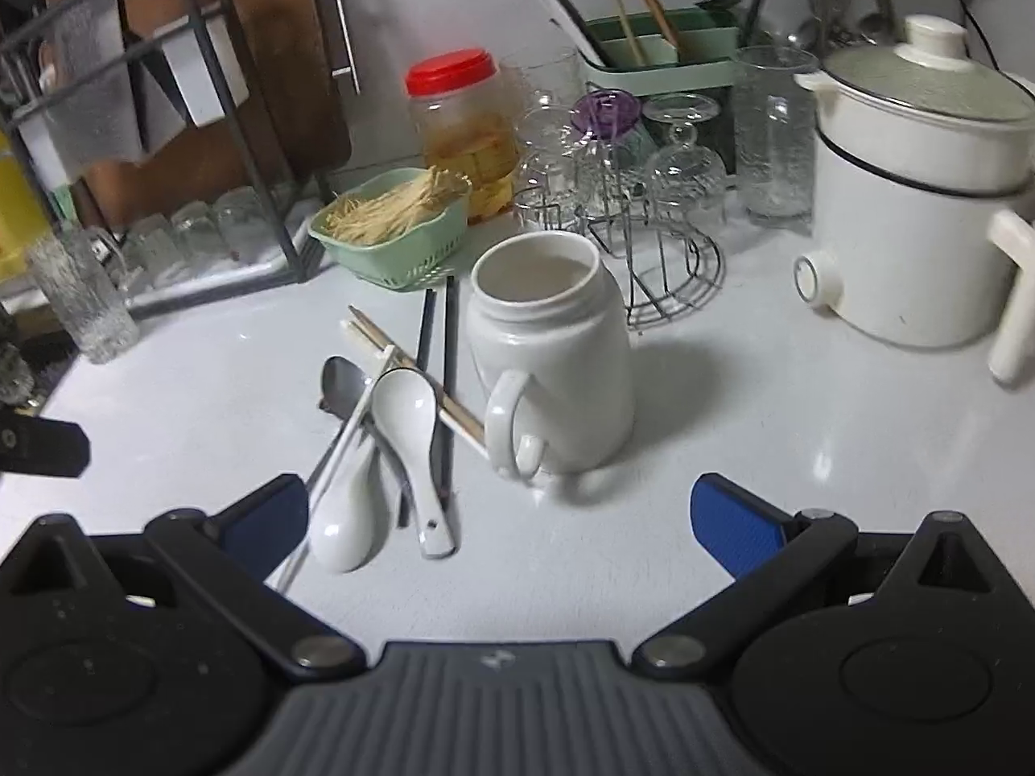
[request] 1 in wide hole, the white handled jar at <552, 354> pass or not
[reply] no
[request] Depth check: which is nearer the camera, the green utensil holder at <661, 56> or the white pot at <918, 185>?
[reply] white pot
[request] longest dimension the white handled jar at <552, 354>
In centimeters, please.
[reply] 14.1
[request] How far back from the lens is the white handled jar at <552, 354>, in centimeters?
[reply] 28.9
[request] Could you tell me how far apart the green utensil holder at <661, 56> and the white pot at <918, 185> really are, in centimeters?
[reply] 32.2
